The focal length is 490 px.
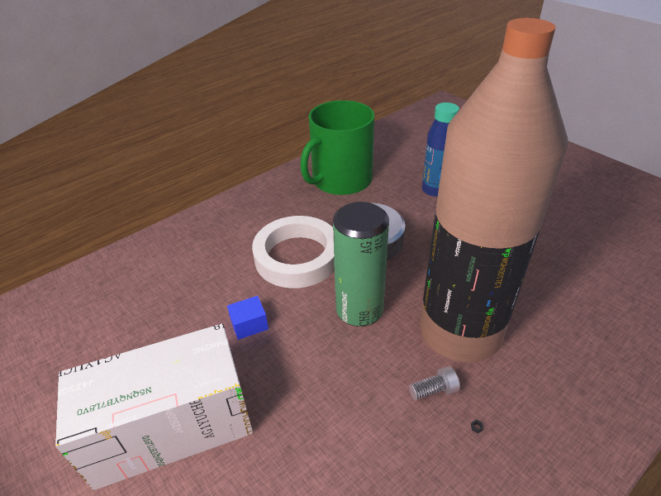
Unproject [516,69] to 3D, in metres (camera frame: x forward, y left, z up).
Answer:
(0.328, -0.124, 0.118)

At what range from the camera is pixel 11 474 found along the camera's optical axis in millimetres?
428

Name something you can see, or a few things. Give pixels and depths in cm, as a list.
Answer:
- bolt [436,383]: 46.0 cm
- box [149,407]: 38.3 cm
- block [248,317]: 51.8 cm
- bottle [492,197]: 36.4 cm

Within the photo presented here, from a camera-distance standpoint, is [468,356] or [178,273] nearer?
[468,356]

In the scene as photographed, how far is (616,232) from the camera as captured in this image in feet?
2.09

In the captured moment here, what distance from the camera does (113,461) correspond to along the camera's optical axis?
1.309 feet

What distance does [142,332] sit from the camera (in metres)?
0.54

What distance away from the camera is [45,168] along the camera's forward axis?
2.30 metres

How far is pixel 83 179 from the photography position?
87.35 inches

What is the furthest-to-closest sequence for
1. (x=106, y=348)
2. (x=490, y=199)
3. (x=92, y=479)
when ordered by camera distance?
(x=106, y=348) → (x=92, y=479) → (x=490, y=199)

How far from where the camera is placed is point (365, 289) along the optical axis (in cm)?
49.3

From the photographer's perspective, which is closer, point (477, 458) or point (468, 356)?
point (477, 458)

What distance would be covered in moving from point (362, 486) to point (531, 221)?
25.6 cm

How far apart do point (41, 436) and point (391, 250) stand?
0.41m

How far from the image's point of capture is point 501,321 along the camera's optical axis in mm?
464

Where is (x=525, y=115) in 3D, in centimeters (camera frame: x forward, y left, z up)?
(33.4, -13.2, 9.0)

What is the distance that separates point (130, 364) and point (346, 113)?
1.538 ft

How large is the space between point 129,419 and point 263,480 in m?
0.12
